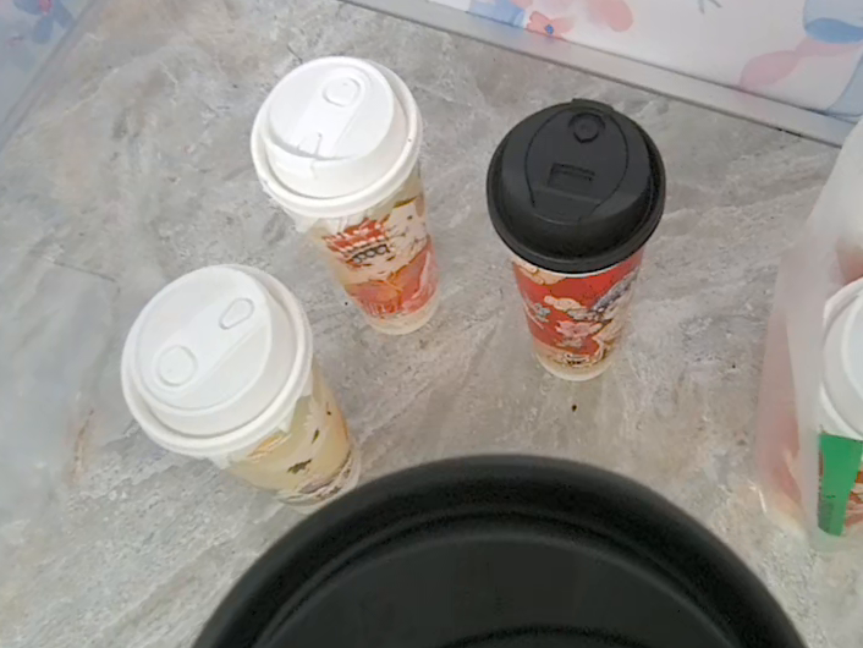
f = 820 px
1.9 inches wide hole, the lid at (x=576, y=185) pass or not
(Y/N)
N
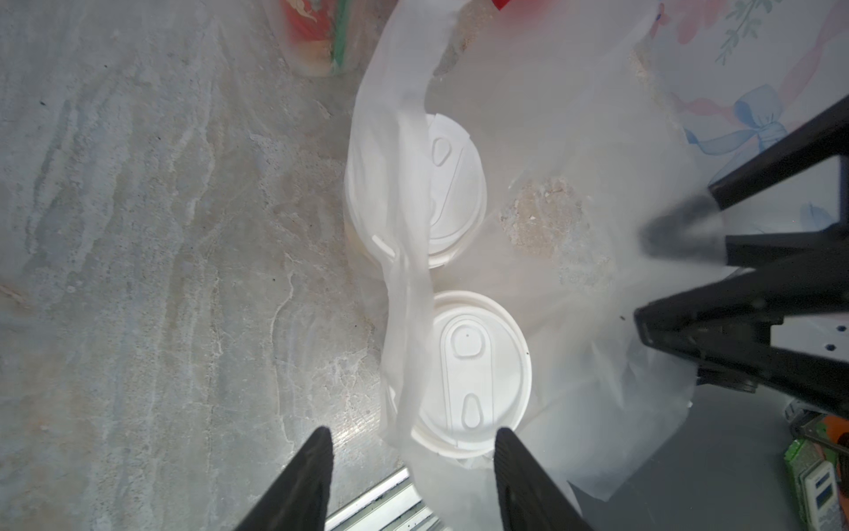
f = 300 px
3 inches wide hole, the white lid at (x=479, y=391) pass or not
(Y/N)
Y
